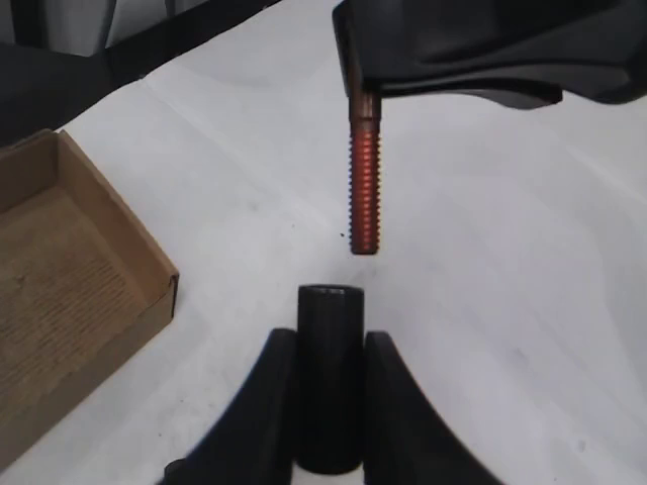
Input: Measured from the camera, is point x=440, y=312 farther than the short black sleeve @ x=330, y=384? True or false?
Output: True
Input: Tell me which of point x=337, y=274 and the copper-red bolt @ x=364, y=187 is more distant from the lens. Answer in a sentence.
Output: Point x=337, y=274 lies farther out.
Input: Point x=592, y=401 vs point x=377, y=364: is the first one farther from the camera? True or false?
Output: True
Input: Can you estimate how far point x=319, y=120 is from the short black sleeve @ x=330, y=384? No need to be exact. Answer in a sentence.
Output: My estimate is 362 mm.
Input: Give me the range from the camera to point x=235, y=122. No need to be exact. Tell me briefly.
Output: 419 mm from the camera.
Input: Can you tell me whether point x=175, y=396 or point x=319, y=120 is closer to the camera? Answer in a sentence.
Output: Point x=175, y=396 is closer.
